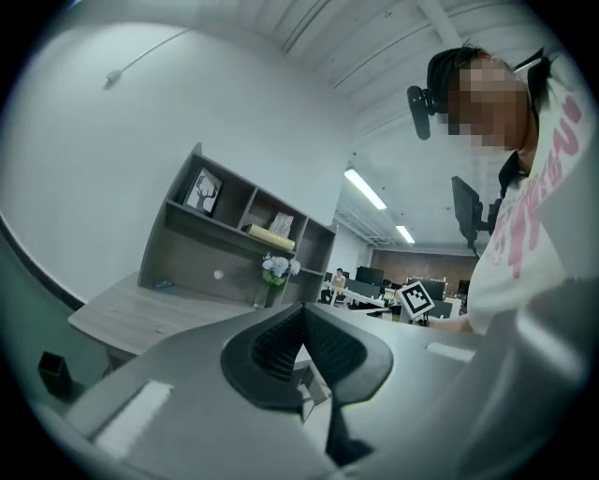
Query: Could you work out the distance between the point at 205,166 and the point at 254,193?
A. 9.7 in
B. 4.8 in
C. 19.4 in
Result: A.
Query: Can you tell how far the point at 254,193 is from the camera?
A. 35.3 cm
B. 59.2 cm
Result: B.
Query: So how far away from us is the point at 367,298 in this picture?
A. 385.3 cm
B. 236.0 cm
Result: B.
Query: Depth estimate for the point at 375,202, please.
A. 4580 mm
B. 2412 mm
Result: B.
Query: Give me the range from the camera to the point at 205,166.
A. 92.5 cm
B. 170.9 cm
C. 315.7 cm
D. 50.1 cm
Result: D.
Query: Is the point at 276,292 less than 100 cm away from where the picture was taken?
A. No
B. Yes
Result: B.
